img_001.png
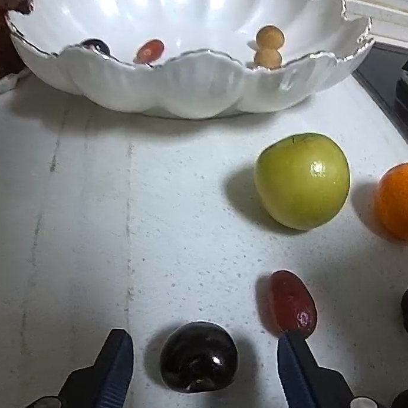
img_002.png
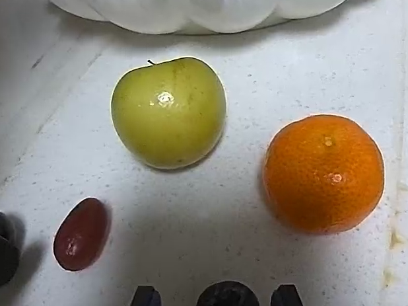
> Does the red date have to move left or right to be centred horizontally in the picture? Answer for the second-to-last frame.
left
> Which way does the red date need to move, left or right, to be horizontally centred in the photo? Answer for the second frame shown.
right
